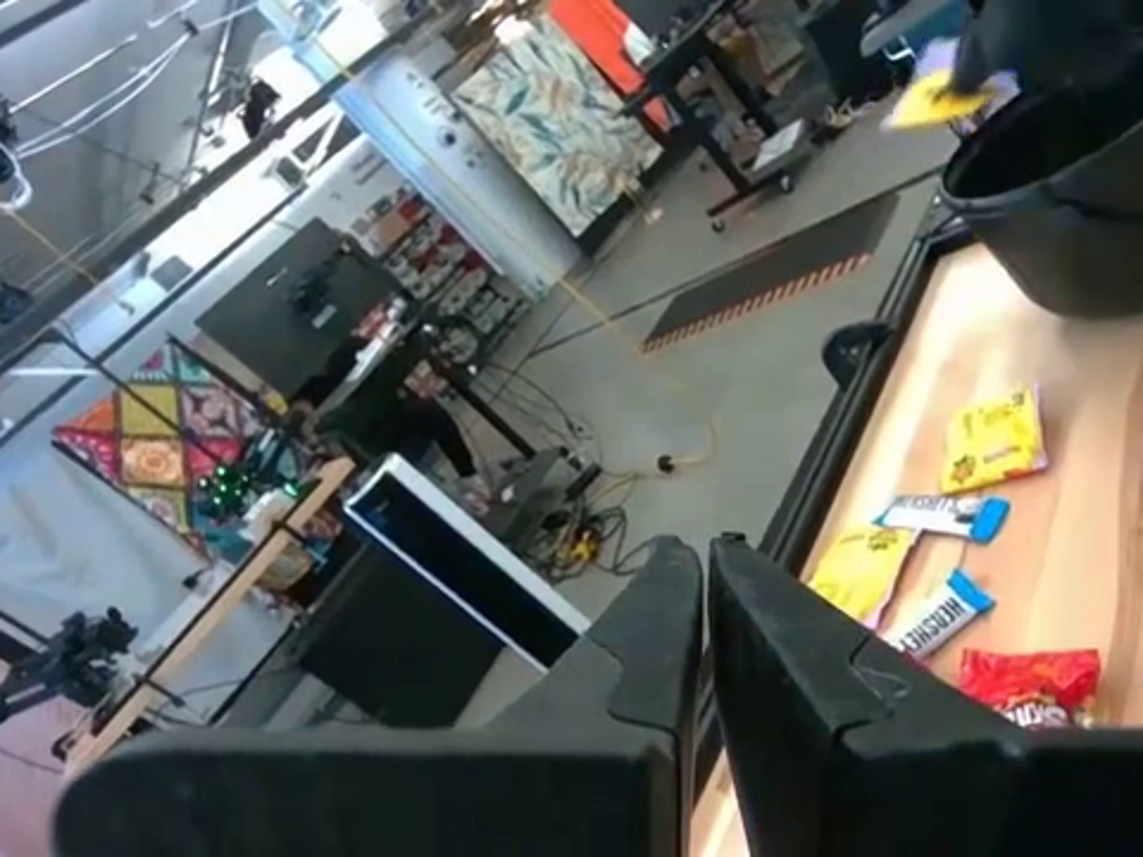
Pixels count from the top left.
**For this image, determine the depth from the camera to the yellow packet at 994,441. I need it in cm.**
Depth: 52.7 cm.

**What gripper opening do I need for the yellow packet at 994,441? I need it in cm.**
I'd estimate 6.6 cm.

